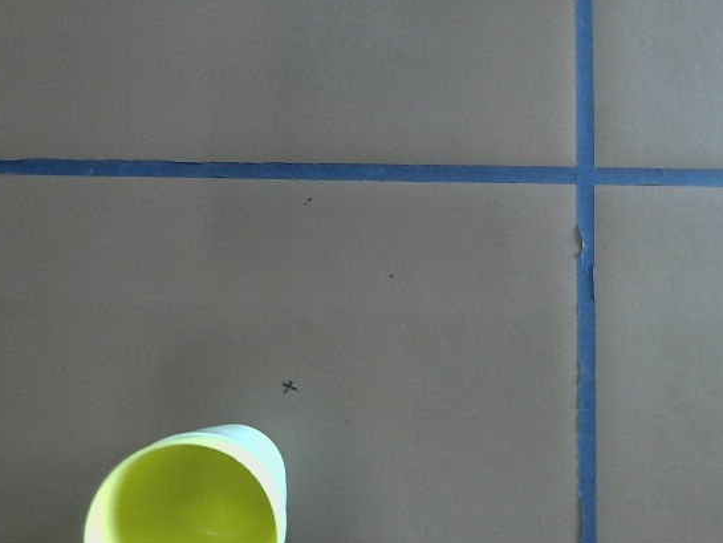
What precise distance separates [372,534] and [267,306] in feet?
0.449

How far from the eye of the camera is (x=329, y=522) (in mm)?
337

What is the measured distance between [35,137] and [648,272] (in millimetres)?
362

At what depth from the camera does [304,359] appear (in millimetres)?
344

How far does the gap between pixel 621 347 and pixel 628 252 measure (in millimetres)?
53

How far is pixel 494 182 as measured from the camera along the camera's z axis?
0.352m

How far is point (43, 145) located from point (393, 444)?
0.266 m

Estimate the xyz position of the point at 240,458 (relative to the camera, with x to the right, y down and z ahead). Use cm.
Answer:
(-4.8, 7.4, 24.3)

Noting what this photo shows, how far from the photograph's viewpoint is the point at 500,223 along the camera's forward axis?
351 millimetres

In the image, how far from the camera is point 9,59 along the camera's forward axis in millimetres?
359

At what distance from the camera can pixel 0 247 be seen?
350mm

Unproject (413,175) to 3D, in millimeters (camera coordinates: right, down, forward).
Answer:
(30, -55, 353)

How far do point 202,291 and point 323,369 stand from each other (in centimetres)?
8.2

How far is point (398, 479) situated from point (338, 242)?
135mm

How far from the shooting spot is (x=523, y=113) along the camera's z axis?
35.6 cm

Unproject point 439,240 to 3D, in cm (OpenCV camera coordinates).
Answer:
(4.4, -1.7, 35.0)

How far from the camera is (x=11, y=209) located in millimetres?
352

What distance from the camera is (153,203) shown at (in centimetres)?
35.2
